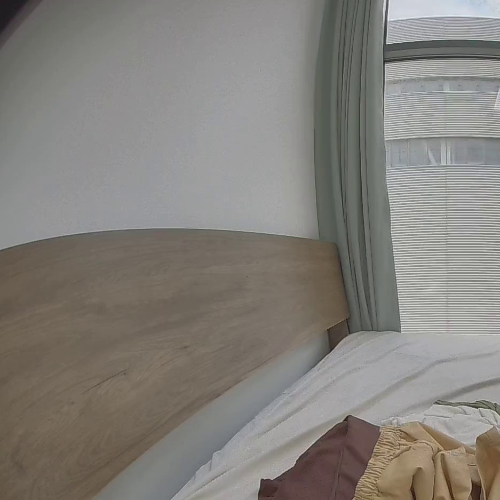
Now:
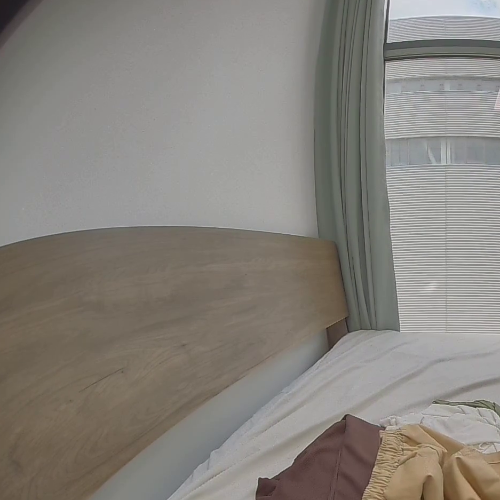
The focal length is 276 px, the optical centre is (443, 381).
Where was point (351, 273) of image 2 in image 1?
[352, 275]
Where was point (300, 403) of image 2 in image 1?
[302, 404]
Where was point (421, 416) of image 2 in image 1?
[422, 417]
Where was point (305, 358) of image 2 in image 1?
[307, 360]
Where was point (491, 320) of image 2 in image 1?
[492, 321]
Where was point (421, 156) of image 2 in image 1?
[421, 157]
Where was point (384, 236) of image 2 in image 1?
[385, 238]
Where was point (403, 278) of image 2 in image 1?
[404, 280]
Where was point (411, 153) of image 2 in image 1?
[411, 154]
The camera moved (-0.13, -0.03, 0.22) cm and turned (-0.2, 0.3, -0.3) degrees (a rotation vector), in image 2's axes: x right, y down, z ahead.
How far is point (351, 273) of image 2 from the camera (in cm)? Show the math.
Match in image 1: (352, 275)
Lens distortion: too large to triangulate
Estimated depth ≈ 128.9 cm
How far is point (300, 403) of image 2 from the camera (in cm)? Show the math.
Match in image 1: (302, 404)
Lens distortion: too large to triangulate
Estimated depth ≈ 69.3 cm
